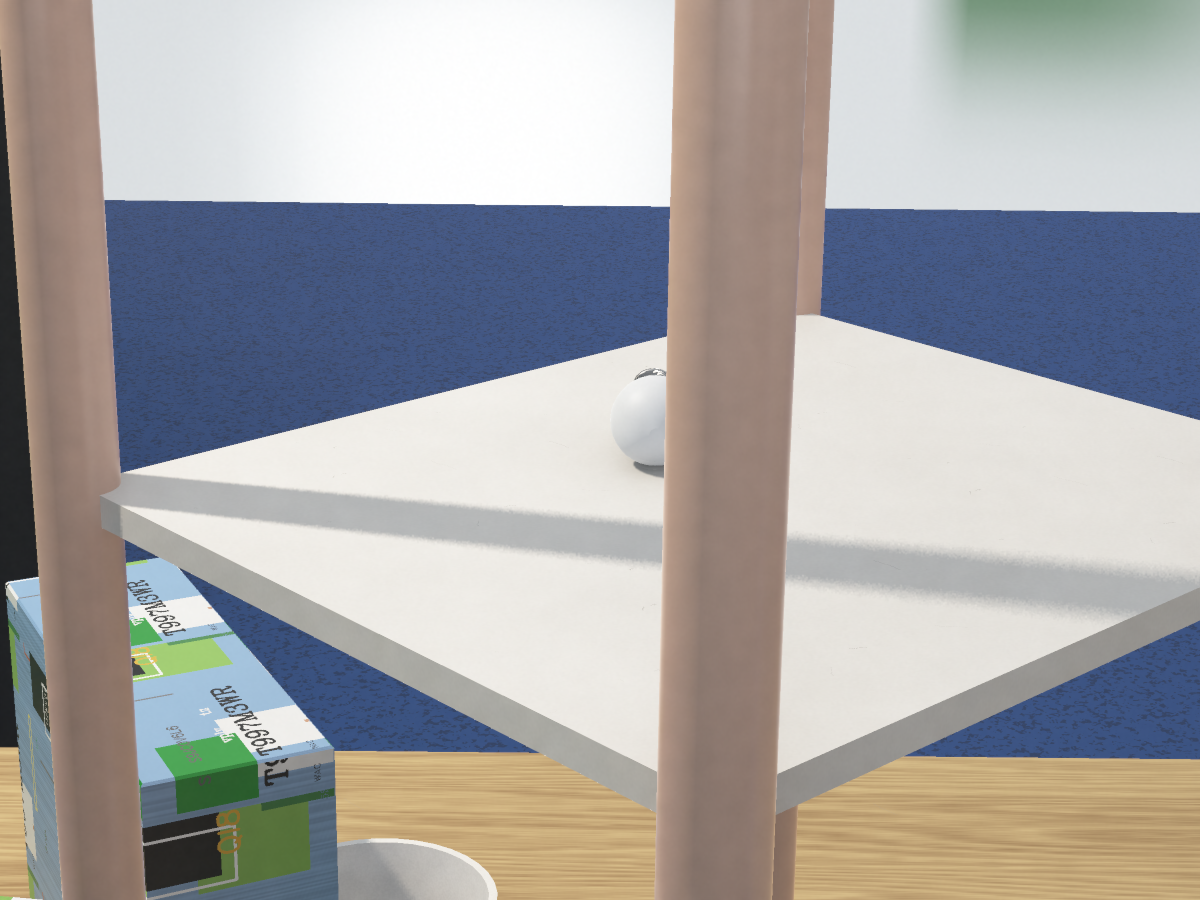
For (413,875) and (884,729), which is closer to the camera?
(884,729)

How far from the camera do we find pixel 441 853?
838 mm

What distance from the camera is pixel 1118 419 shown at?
1.971 ft

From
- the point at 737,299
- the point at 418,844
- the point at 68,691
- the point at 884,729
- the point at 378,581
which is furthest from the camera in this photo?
the point at 418,844

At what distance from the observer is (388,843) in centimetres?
84.4

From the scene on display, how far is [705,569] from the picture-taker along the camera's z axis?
370 mm

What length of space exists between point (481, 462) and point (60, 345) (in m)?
0.11

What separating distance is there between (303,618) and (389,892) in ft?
1.27

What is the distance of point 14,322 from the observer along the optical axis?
2.34 metres

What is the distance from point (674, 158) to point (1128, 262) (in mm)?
4444

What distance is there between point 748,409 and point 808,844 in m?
0.72

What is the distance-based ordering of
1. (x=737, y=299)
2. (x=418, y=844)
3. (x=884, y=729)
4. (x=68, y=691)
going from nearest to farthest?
(x=737, y=299) < (x=884, y=729) < (x=68, y=691) < (x=418, y=844)

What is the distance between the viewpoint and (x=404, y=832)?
41.70 inches

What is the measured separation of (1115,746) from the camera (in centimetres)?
254.7

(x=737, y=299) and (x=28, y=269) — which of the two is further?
(x=28, y=269)

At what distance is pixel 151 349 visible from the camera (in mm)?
3977

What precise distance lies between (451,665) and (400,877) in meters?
0.42

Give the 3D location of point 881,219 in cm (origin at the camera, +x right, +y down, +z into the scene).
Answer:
(61.8, -50.6, 499.4)

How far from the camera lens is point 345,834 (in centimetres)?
105.7

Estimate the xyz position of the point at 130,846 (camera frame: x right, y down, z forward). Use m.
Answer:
(-0.118, 0.099, 0.569)

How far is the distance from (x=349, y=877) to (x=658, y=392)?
35.7 centimetres

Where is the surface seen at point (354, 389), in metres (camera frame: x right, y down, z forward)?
(-0.407, -0.100, 3.772)
